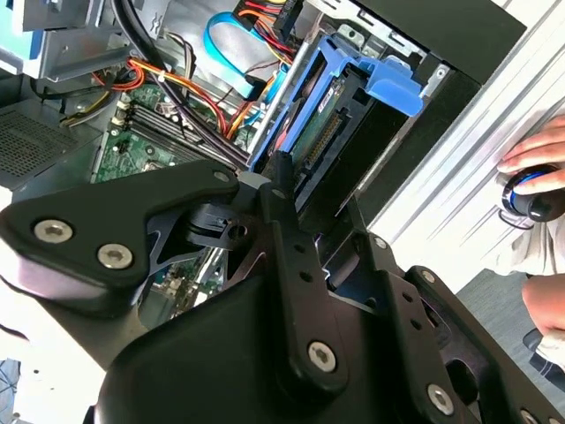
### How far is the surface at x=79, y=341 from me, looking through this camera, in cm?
6.1 centimetres.

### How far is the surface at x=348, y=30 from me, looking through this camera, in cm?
21.1 centimetres.

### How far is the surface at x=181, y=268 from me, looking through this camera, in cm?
50.3 centimetres.

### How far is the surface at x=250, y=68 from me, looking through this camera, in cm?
37.5 centimetres.

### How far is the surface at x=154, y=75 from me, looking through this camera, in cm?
28.7 centimetres.

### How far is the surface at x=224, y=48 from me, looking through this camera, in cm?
36.7 centimetres.

